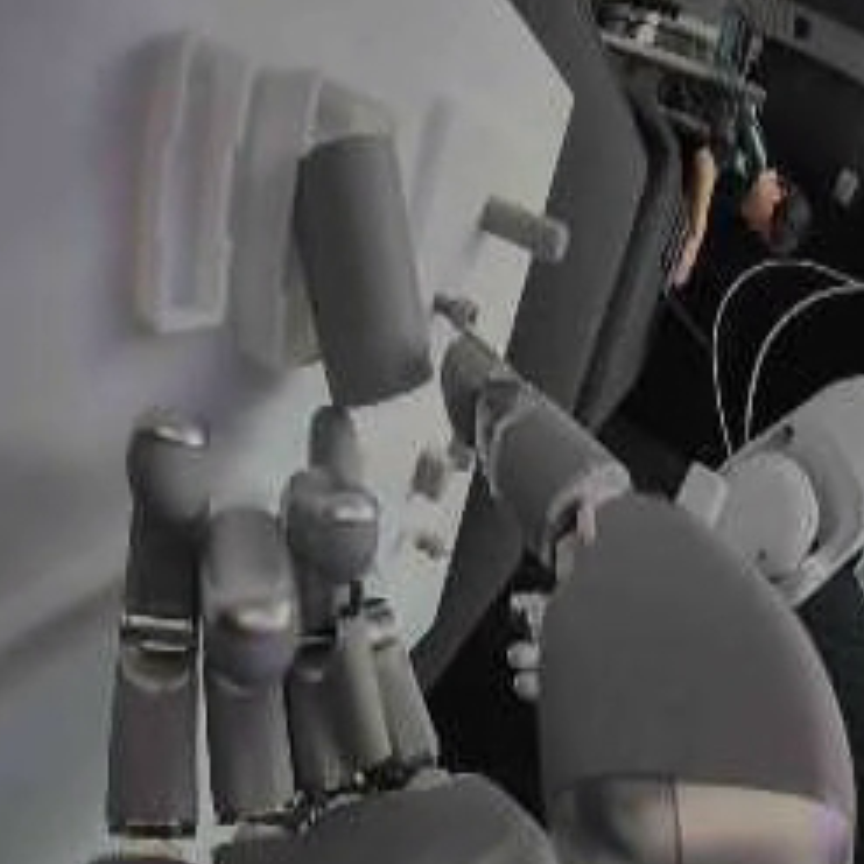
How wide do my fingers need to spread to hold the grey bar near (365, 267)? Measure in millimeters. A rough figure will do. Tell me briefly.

The grey bar near (365, 267) is approximately 28 mm in width.

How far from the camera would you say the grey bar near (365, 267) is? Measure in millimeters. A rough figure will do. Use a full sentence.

The range from the camera to the grey bar near (365, 267) is 112 mm.

